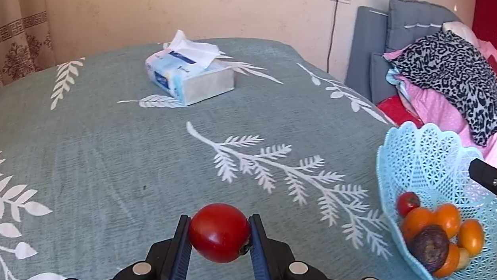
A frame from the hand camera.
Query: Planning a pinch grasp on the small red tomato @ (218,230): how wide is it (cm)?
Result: 2.8 cm
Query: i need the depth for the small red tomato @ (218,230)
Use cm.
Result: 10.5 cm
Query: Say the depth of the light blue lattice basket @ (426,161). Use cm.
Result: 22.1 cm
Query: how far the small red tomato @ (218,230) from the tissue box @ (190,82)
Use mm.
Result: 254 mm
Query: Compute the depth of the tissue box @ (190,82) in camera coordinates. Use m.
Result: 0.317 m
